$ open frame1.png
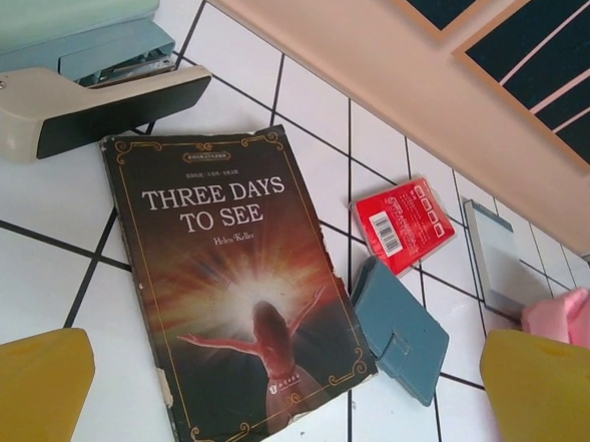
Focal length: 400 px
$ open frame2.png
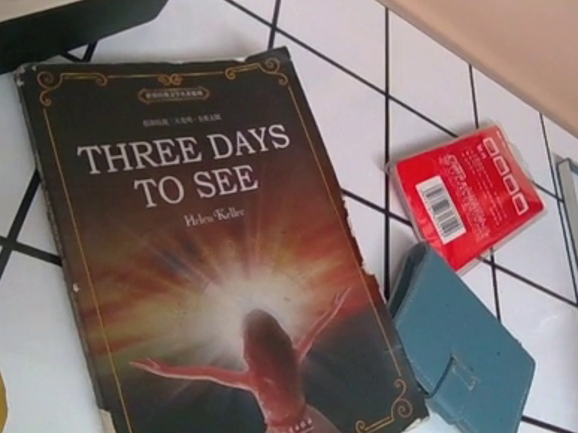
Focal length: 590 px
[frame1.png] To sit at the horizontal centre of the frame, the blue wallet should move left.
